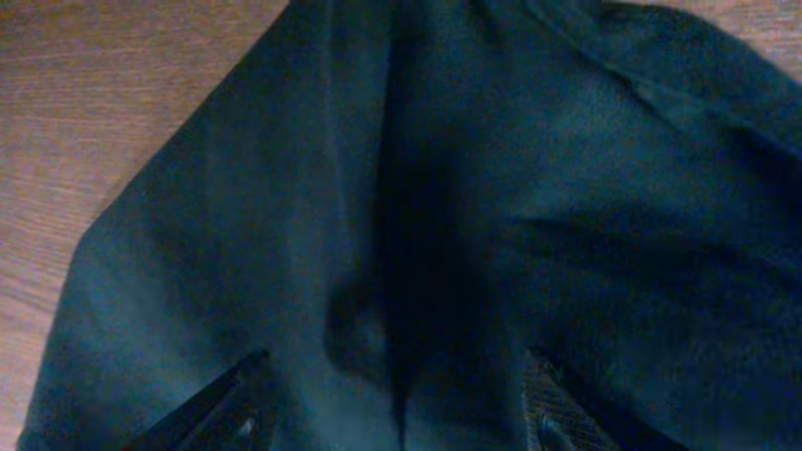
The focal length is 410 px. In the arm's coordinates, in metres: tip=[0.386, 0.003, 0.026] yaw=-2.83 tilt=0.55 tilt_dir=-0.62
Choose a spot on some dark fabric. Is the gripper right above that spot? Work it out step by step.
Dark fabric: pixel (471, 181)
Spot straight below the gripper: (431, 336)
Gap right in the picture ≈ 0.012 m
Gap up in the picture ≈ 0.046 m
Picture right, in the arm's axes = (cos(yaw), sin(yaw)) = (cos(-2.83), sin(-2.83)) = (-0.952, -0.307)
Picture up, in the arm's axes = (-sin(yaw), cos(yaw)) = (0.307, -0.952)
Move = gap right × picture right + gap up × picture up = 0.012 × (-0.952, -0.307) + 0.046 × (0.307, -0.952) = (0.003, -0.047) m
Goal = tip + move = (0.386, 0.003) + (0.003, -0.047) = (0.389, -0.044) m
Distance to move = √(0.003² + (-0.047)²) = 0.047 m
Lined up (within 0.02 m)? 0.047 ≥ 0.02, so no
